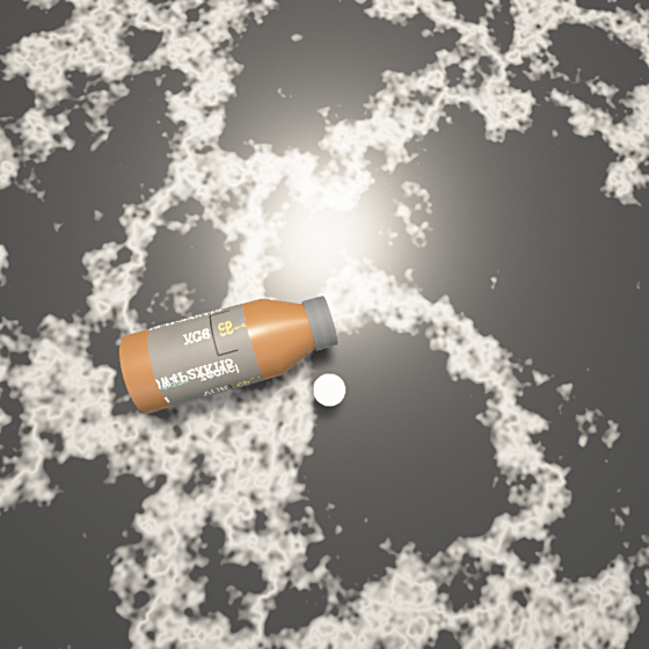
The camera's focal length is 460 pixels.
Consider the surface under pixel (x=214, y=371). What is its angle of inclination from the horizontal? 32 degrees
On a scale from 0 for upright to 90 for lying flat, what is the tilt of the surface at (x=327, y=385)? 90 degrees
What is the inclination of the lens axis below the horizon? 82 degrees
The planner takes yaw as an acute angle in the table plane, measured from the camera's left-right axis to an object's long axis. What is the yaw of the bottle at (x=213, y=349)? 16 degrees
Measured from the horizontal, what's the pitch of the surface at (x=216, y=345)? 1 degree
